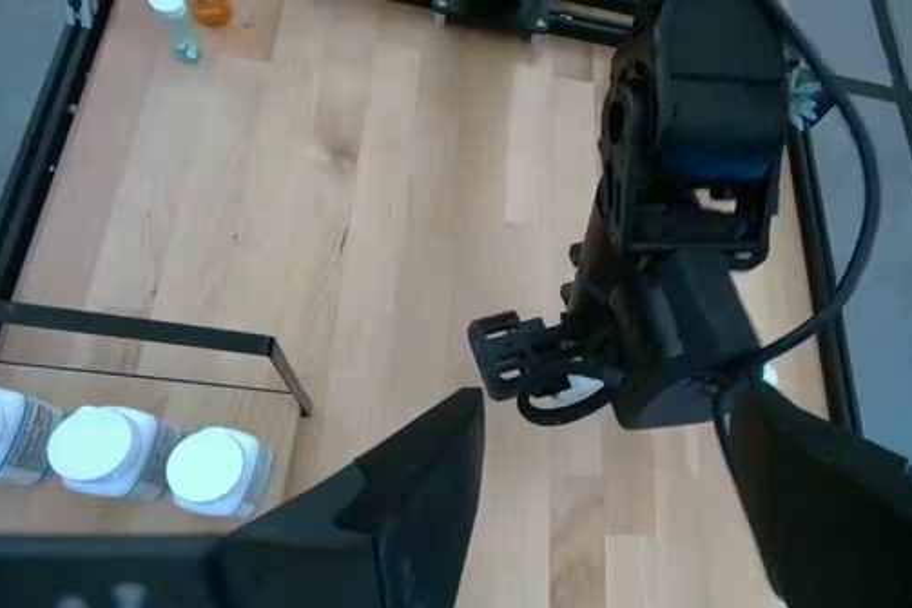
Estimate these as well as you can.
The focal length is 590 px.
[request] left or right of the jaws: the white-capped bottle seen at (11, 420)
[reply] My answer: left.
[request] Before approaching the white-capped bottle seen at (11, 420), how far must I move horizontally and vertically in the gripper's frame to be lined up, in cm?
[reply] Go 30.9 cm left and 11.0 cm down.
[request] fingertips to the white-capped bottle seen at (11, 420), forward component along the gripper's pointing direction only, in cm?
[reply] Approximately 19.1 cm.
